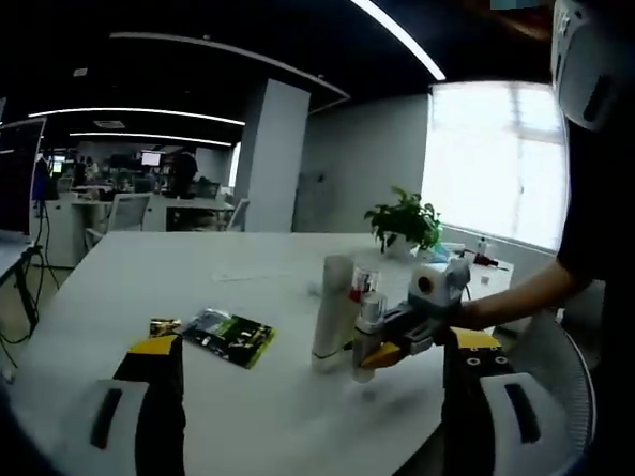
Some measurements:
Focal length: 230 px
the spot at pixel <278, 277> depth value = 0.662 m.
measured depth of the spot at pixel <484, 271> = 1.034 m.
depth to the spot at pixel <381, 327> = 0.234 m.
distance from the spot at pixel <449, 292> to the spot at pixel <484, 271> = 1.113 m.
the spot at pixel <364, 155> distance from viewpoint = 3.110 m.
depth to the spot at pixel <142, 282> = 0.437 m.
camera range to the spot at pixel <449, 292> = 0.257 m.
